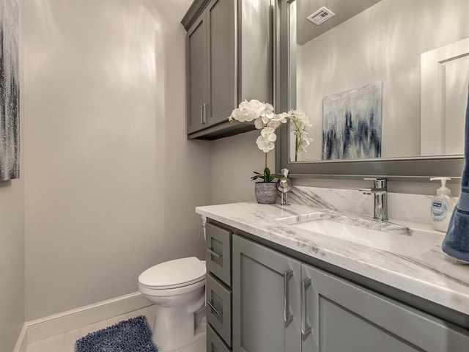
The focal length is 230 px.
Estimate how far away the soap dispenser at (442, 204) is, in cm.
76.4
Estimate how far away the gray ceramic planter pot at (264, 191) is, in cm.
138.6
